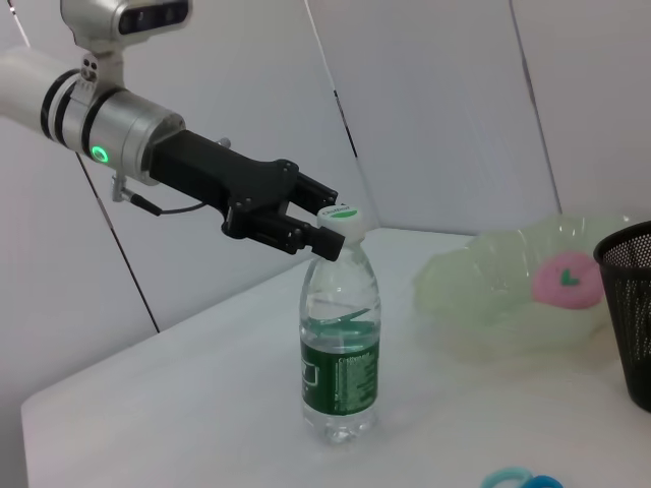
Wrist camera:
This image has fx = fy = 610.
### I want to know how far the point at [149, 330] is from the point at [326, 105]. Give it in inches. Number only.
17.6

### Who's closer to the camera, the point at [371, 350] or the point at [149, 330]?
point at [371, 350]

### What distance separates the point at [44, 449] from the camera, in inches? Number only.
25.2

